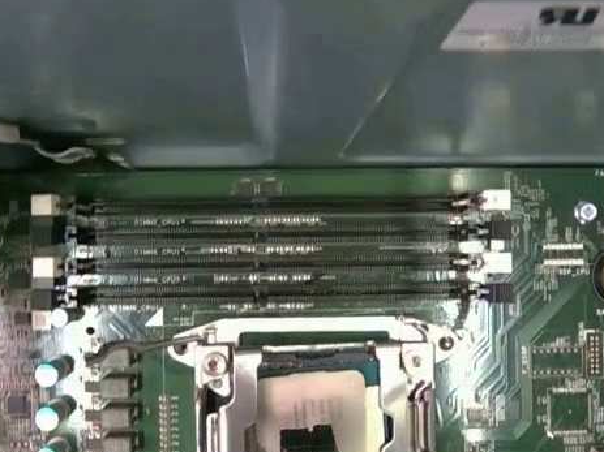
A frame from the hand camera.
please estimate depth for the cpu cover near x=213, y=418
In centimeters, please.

It's about 17.0 centimeters away.

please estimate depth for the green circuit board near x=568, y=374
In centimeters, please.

It's about 18.8 centimeters away.

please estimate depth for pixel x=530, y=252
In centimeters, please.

It's about 19.0 centimeters away.

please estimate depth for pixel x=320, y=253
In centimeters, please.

It's about 18.3 centimeters away.

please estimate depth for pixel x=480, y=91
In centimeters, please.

It's about 11.0 centimeters away.

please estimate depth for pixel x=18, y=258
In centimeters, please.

It's about 17.8 centimeters away.

